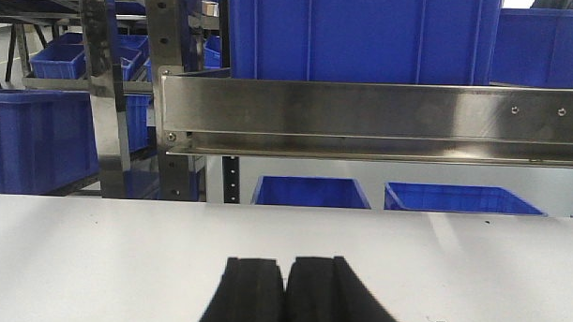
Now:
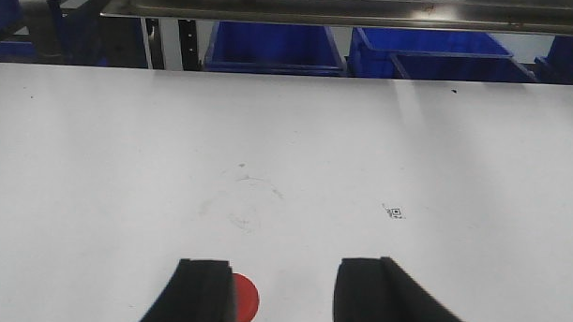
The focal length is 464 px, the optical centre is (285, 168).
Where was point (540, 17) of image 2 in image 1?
[558, 153]
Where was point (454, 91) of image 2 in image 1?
[487, 222]
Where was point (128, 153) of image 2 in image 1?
[177, 267]
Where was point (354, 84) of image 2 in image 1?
[389, 215]
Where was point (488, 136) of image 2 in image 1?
[528, 260]
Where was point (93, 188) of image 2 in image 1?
[142, 295]
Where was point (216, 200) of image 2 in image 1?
hidden
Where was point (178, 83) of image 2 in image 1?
[227, 212]
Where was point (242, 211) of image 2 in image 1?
hidden
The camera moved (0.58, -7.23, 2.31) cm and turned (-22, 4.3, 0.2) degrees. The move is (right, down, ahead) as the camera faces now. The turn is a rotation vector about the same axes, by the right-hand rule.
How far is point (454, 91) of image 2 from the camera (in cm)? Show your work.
In image 1: (487, 222)
Lens distortion: small
Without the rotation = (487, 222) rotated by (22, -4.3, -0.2) degrees = (452, 41)
Parallax in y = 41 - 91 = -50 px
Pixels from centre = 41 - 168 = -127 px
Depth = (focal length * move down - pixels from centre * move ahead) / parallax = (464 * (-7.23) - (-127) * 2.31) / (-50) = (-3354.72 - (-293.37)) / (-50) = -3061.35 / (-50) = 61.2 cm
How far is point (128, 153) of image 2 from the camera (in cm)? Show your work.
In image 1: (177, 267)
Lens distortion: small
Without the rotation = (177, 267) rotated by (22, -4.3, -0.2) degrees = (140, 87)
Parallax in y = 87 - 153 = -66 px
Pixels from centre = 87 - 168 = -81 px
Depth = (focal length * move down - pixels from centre * move ahead) / parallax = (464 * (-7.23) - (-81) * 2.31) / (-66) = (-3354.72 - (-187.11)) / (-66) = -3167.61 / (-66) = 48.0 cm
